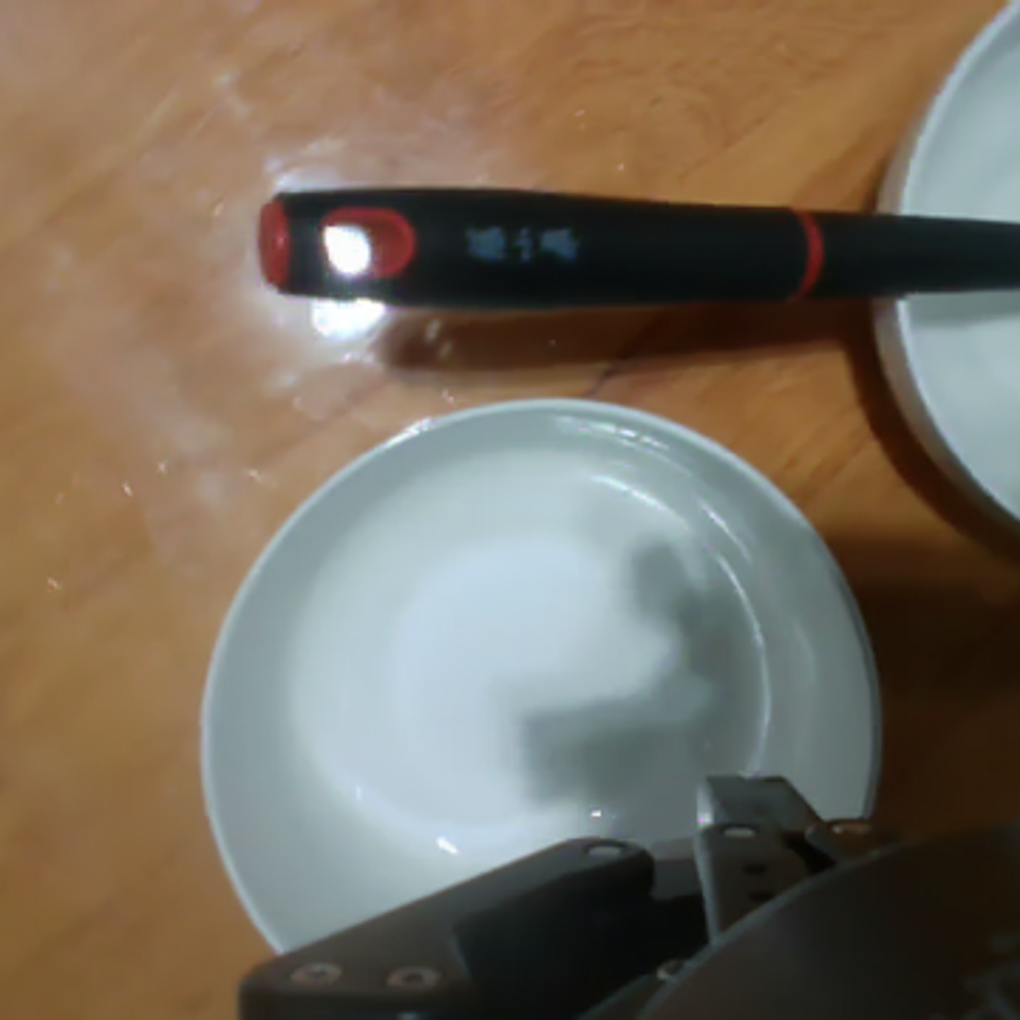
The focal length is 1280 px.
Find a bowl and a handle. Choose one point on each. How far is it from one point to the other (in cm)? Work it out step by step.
Bowl: pixel (545, 627), depth ≈ 41.4 cm
Handle: pixel (400, 245), depth ≈ 26.1 cm
Difference in the image plane ≈ 9.7 cm
Depth difference = 41.4 − 26.1 = 15.3 cm
Straight-line distance = √(difference in the image plane² + depth difference²) = √(9.7² + 15.3²) = 18.1 cm
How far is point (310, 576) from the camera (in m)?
0.372
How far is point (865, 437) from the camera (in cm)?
42.6
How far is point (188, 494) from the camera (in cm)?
41.6
